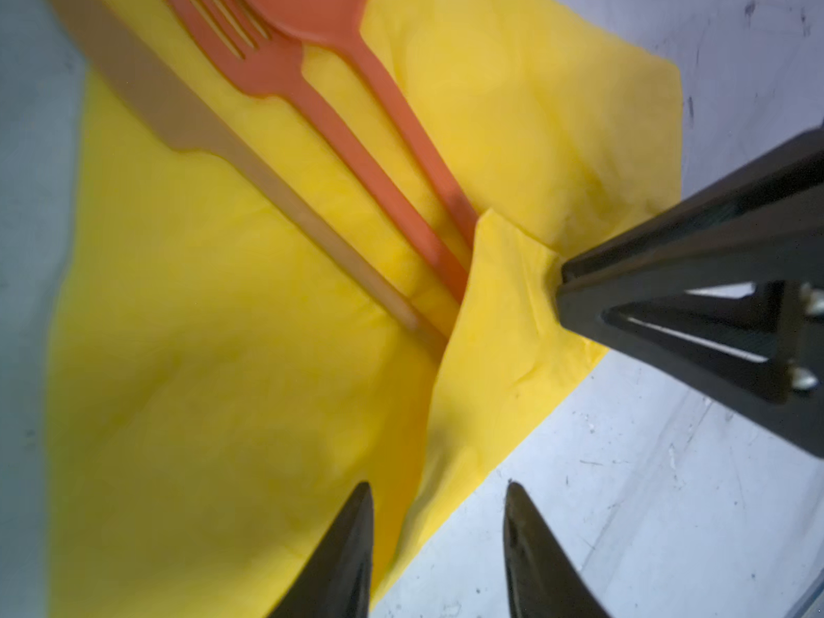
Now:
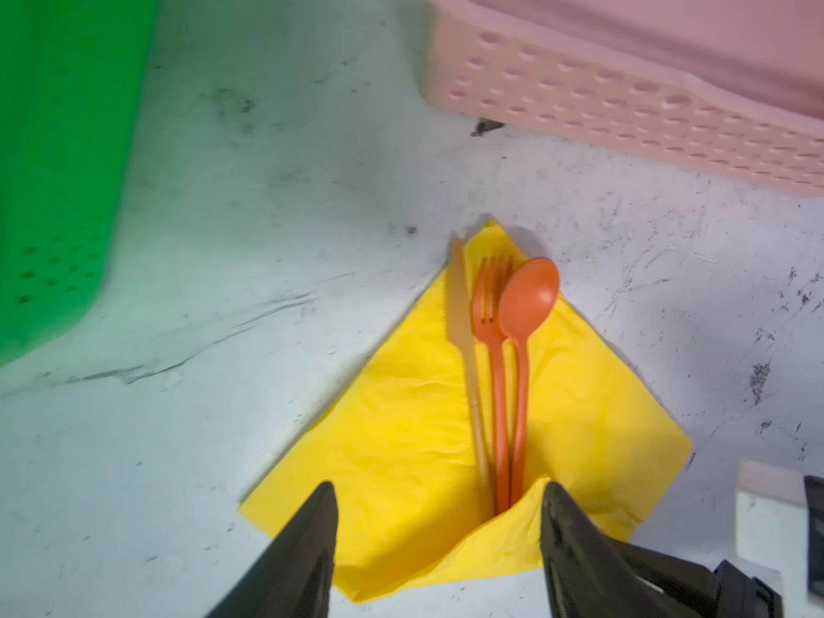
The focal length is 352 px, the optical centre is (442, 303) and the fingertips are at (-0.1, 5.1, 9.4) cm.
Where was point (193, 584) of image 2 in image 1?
out of view
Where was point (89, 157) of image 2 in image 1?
out of view
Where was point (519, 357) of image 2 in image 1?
[360, 66]
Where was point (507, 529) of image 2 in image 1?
[494, 335]
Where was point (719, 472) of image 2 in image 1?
[729, 105]
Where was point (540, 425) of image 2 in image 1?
[460, 172]
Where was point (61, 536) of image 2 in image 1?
out of view
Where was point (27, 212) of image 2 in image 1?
out of view
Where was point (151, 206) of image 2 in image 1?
out of view
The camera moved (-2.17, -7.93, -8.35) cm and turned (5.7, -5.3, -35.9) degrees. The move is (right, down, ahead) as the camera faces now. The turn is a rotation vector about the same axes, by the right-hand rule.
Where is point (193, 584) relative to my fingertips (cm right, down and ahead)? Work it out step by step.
Same point in image 1: out of view, so can't triangulate
Estimated depth ≈ 18.4 cm
Right of the camera ≈ -13.1 cm
Down from the camera ≈ 13.8 cm
Offset = (right, down, depth) − fingertips = (-13.1, 13.8, 18.4) − (-0.1, 5.1, 9.4) = (-13.0, 8.7, 9.0) cm
Between the fingers? no
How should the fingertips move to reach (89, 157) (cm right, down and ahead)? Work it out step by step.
Same point in image 1: out of view, so can't triangulate
Estimated depth ≈ 12.9 cm
Right of the camera ≈ -13.0 cm
Down from the camera ≈ -5.0 cm
Offset = (right, down, depth) − fingertips = (-13.0, -5.0, 12.9) − (-0.1, 5.1, 9.4) = (-12.9, -10.1, 3.5) cm
Between the fingers? no
